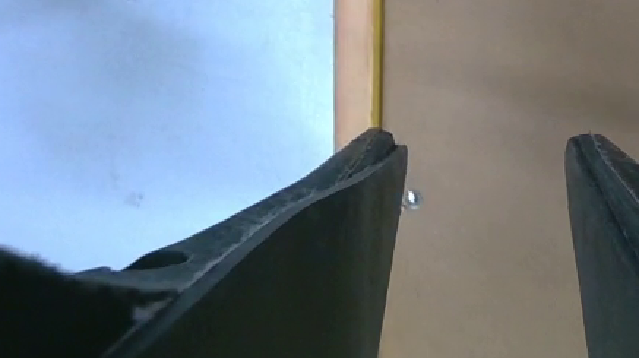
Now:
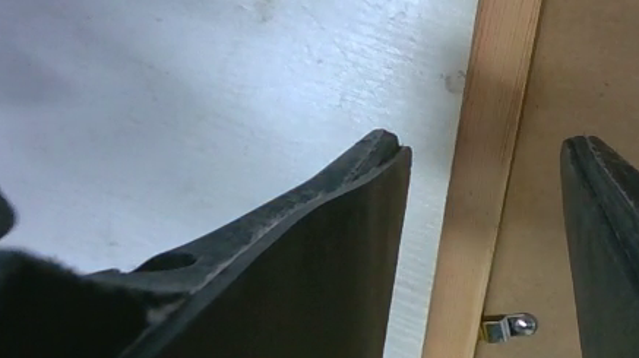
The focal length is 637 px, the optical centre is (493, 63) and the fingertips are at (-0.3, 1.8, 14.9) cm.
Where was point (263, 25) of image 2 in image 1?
out of view
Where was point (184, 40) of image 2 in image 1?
[152, 12]
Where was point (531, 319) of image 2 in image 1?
[417, 195]
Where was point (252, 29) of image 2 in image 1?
out of view
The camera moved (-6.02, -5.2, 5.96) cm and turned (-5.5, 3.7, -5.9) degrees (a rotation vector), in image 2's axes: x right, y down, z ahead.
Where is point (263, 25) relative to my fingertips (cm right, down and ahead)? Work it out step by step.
In image 1: out of view, so can't triangulate
Estimated depth: about 17.9 cm
Right of the camera = (x - centre x) * depth / focal length = (263 - 493) * 17.9 / 637 = -6.5 cm
Down from the camera = (y - centre y) * depth / focal length = (25 - 63) * 17.9 / 637 = -1.1 cm
Offset = (right, down, depth) - fingertips = (-6.5, -1.1, 17.9) - (-0.3, 1.8, 14.9) = (-6.2, -2.9, 3.0) cm
Between the fingers? no
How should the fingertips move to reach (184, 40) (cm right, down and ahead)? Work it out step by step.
In image 1: (152, 12)
Lens distortion: small
Without the rotation = (152, 12) rotated by (5.5, -3.7, 5.9) degrees = (102, -92)
Disparity in y = -92 - 40 = -132 px
Pixels from centre = -92 - 63 = -155 px
Depth = (focal length * move down - pixels from centre * move ahead) / disparity = (637 * (-5.2) - (-155) * 5.96) / (-132) = (-3312.4 - (-923.8)) / (-132) = -2388.6 / (-132) = 18.1 cm
Right of the camera = (x - centre x) * depth / focal length = (184 - 493) * 18.1 / 637 = -8.8 cm
Down from the camera = (y - centre y) * depth / focal length = (40 - 63) * 18.1 / 637 = -0.7 cm
Offset = (right, down, depth) - fingertips = (-8.8, -0.7, 18.1) - (-0.3, 1.8, 14.9) = (-8.5, -2.5, 3.2) cm
Between the fingers? no
